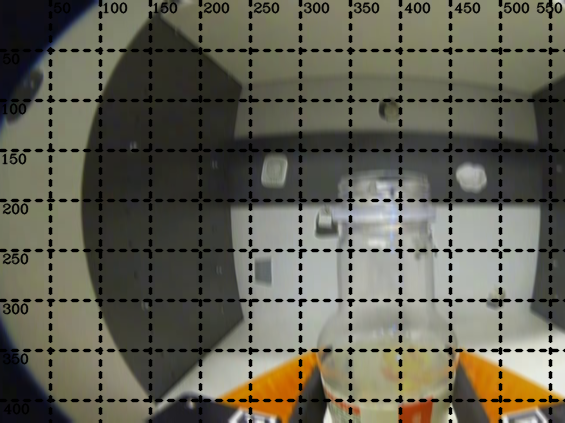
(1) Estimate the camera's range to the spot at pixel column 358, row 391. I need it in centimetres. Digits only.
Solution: 8.1
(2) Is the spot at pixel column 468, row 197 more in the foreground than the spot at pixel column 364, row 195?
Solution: no
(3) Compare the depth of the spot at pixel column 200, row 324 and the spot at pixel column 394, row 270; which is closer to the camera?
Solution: spot at pixel column 394, row 270
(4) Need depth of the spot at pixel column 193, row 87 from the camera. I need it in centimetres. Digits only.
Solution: 29.0
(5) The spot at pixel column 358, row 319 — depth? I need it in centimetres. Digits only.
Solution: 9.2
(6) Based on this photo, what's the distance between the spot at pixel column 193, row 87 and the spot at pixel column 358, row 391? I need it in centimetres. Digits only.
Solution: 34.7
